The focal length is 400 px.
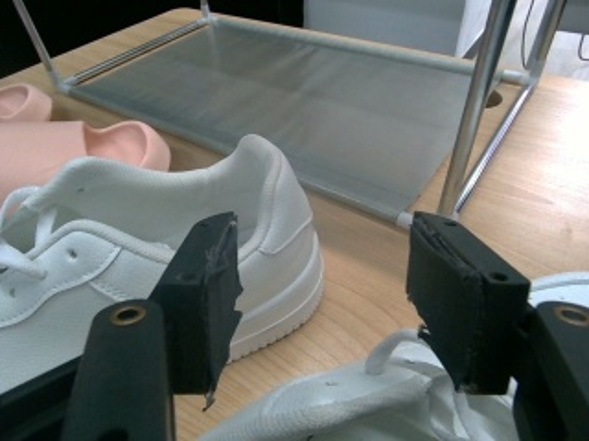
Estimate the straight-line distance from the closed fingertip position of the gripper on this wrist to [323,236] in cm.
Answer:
17.3

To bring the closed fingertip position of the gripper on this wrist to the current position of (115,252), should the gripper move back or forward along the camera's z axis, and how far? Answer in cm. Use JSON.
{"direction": "forward", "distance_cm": 4.8}

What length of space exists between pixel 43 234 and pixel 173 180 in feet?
0.220

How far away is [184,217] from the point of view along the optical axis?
230mm

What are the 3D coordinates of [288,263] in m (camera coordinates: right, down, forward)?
(-0.003, 0.022, 0.199)

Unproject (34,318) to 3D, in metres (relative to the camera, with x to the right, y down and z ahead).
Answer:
(-0.108, 0.041, 0.162)

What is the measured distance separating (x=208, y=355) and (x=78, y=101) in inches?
19.05

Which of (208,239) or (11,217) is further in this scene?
(11,217)

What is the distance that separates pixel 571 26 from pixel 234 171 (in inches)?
67.00

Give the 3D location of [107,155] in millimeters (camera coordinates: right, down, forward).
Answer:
(-159, -56, 336)

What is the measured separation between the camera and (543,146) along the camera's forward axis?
0.343m

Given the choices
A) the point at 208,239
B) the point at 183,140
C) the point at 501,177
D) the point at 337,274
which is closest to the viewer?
the point at 208,239

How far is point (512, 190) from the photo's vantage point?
0.306 metres

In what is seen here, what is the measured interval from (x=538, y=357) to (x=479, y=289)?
0.014 metres

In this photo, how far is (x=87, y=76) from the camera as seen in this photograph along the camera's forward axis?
1.655 ft

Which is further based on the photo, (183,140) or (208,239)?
(183,140)

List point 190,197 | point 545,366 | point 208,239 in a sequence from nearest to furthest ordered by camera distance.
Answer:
point 545,366 → point 208,239 → point 190,197

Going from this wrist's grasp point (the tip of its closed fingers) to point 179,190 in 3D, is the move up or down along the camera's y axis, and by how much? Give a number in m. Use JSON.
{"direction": "up", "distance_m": 0.025}

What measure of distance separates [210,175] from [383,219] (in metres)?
0.133

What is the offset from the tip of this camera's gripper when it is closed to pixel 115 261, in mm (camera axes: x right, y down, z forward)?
(-80, 8, 48)

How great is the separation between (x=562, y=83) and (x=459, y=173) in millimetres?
281

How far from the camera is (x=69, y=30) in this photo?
1068 mm

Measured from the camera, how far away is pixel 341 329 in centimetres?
23.1

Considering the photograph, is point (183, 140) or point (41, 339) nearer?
point (41, 339)

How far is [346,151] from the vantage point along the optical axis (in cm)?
35.0

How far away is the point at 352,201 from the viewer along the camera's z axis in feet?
0.987

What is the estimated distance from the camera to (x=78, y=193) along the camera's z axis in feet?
0.632
